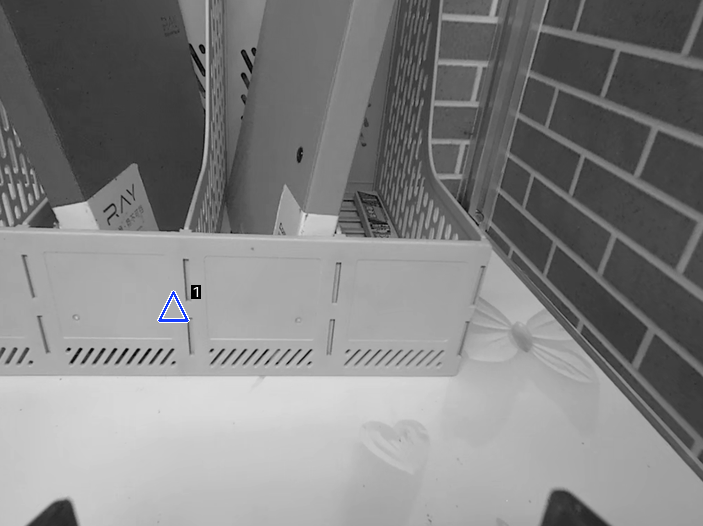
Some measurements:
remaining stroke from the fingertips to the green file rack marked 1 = 6.0 inches.
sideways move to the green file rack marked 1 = Left: 2.7 inches.
